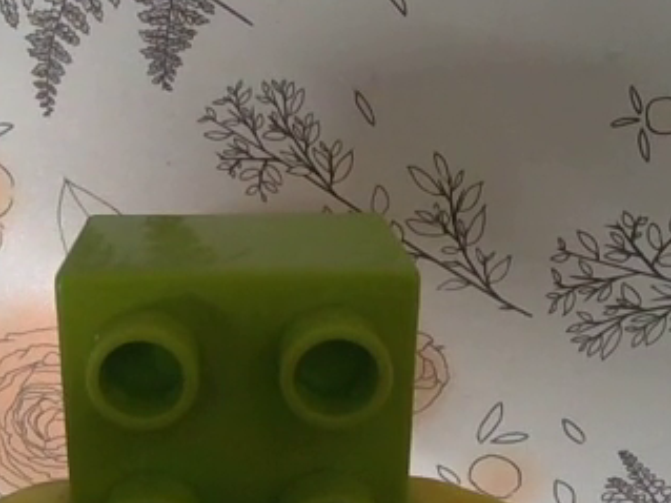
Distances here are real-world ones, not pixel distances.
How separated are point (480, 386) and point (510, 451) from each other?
0.043 feet

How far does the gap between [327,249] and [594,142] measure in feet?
0.208

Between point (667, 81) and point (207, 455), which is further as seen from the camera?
point (667, 81)

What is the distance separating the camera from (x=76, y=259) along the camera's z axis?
0.076m

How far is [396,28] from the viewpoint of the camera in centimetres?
12.2

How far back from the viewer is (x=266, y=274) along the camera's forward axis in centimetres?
7.4

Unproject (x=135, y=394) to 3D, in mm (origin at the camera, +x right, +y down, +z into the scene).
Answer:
(-18, 13, 75)

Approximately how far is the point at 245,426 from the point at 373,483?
0.014m

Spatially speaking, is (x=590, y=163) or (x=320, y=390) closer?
(x=320, y=390)

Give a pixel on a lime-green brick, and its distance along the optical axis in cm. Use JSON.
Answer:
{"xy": [238, 419], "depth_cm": 7.7}

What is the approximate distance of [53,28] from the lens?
12.0cm

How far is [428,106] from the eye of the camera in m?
0.125

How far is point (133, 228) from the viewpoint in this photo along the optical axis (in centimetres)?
8.4

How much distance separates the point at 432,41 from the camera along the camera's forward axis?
0.122 meters

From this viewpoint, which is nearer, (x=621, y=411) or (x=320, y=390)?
(x=320, y=390)

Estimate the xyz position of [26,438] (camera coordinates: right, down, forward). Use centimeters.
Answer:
(-5.4, 3.3, 14.1)

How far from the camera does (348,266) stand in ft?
0.251

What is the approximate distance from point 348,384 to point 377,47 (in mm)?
61
